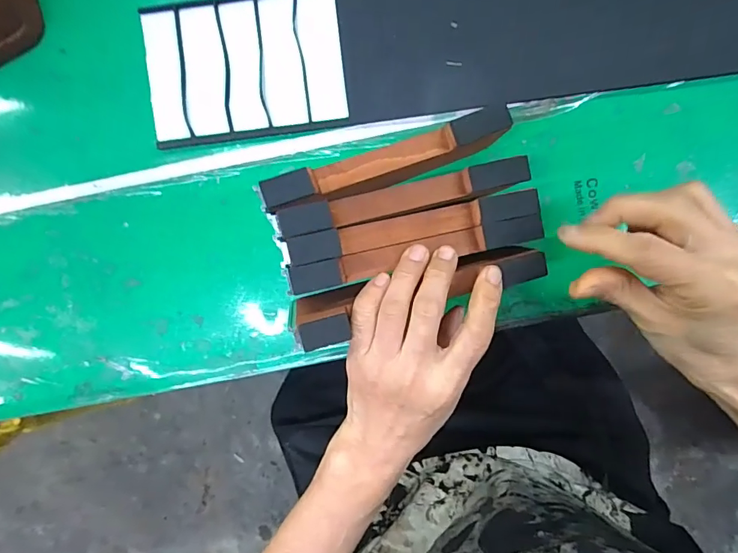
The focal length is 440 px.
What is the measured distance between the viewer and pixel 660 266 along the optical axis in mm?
195

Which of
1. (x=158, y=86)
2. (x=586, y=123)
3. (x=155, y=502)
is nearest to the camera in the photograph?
(x=586, y=123)

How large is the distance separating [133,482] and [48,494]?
248mm

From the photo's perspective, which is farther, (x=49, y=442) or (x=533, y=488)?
(x=49, y=442)

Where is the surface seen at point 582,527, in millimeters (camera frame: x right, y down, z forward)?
(100, 118, 201)

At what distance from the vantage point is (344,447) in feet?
0.891

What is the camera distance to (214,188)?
1.067ft

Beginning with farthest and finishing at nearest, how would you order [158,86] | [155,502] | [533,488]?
[155,502] > [158,86] > [533,488]

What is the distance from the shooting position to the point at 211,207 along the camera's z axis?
0.328 meters

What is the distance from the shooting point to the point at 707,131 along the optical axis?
0.935ft

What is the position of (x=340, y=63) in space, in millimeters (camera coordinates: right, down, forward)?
(-19, -147, 306)

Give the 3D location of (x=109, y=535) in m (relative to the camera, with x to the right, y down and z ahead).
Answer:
(-0.621, 0.624, 1.099)

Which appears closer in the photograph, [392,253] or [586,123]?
[392,253]

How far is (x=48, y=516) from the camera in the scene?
114.0 cm

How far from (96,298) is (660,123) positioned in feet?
1.374

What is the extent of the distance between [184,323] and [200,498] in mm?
925

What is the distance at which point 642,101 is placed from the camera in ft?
0.943

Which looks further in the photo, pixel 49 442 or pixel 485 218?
pixel 49 442

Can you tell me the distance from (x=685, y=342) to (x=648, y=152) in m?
0.145

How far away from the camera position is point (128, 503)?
107.9 cm

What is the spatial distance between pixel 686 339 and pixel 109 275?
371 millimetres

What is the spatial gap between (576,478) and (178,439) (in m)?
0.959

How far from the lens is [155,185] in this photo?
1.087ft
